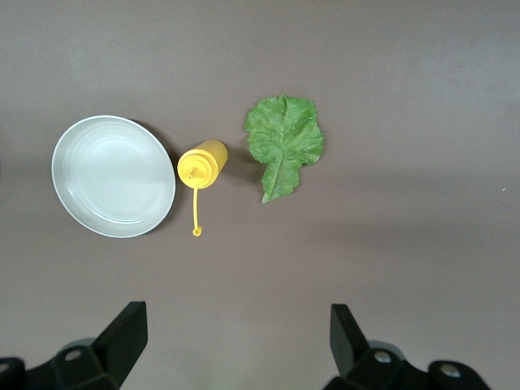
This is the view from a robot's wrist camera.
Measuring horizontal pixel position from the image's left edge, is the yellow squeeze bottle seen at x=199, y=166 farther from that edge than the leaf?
No
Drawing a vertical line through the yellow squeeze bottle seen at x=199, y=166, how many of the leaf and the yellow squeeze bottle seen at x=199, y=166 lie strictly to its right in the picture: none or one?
One
